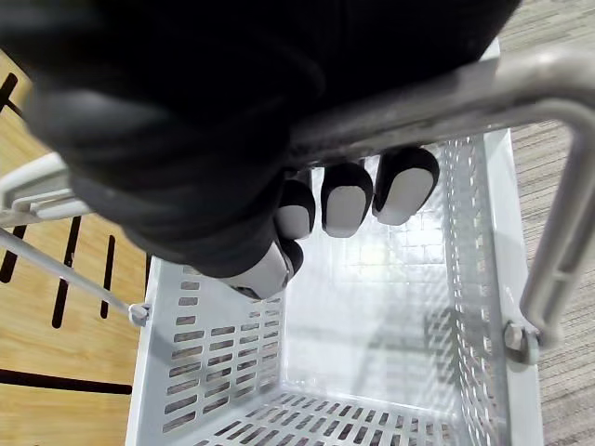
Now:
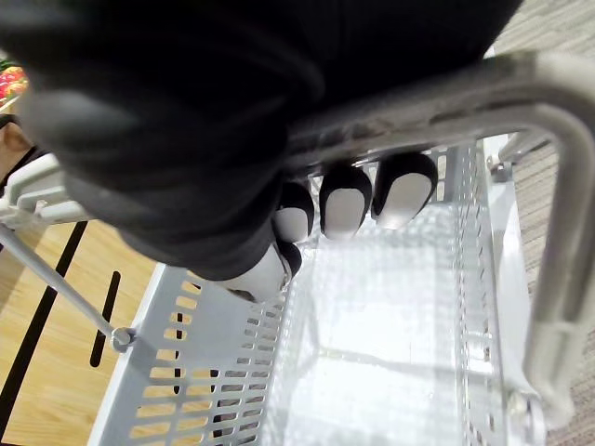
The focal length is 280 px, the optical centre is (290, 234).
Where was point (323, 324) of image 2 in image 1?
hidden
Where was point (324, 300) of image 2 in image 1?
hidden
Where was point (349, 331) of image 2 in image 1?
hidden
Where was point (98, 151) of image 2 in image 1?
on the gripper
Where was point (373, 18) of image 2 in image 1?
on the gripper
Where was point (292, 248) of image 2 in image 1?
on the gripper
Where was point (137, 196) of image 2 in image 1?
on the gripper
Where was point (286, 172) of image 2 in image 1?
on the gripper
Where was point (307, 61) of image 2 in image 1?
on the gripper
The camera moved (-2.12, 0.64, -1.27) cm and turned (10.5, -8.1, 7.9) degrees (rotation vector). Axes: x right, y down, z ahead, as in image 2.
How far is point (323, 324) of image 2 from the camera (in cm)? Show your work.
Match in image 1: hidden, so can't triangulate
Estimated depth ≈ 34.2 cm
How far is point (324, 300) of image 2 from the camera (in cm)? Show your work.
Match in image 1: hidden, so can't triangulate
Estimated depth ≈ 35.3 cm
